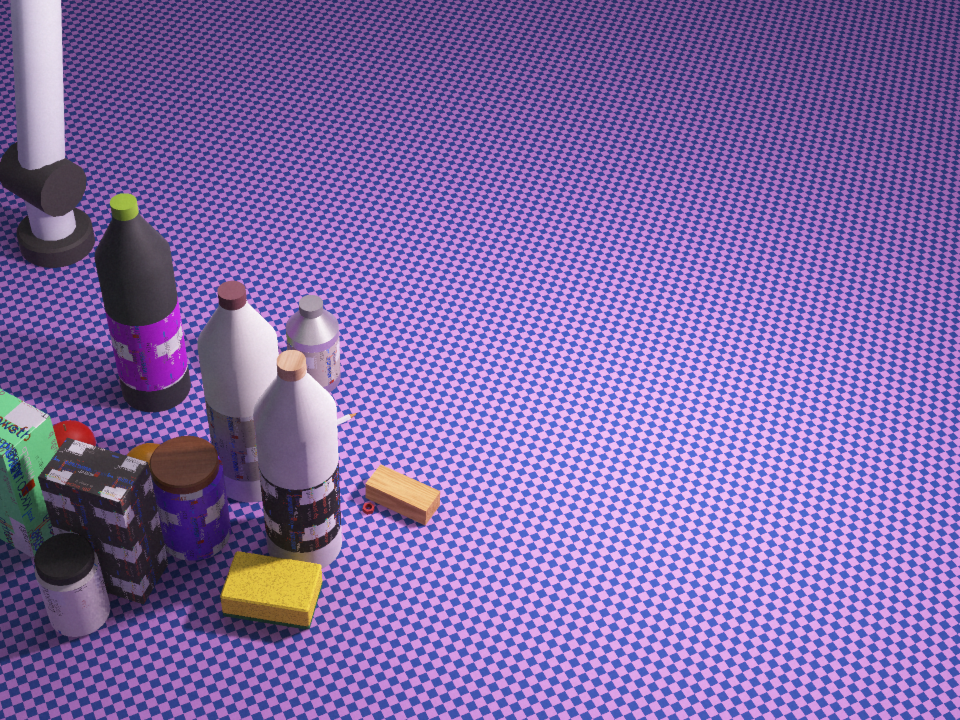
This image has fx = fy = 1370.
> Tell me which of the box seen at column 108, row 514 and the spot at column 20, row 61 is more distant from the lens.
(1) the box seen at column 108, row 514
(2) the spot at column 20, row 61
(2) the spot at column 20, row 61
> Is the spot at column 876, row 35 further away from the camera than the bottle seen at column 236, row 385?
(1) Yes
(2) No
(1) Yes
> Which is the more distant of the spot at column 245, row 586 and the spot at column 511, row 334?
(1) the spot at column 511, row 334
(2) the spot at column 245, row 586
(1) the spot at column 511, row 334
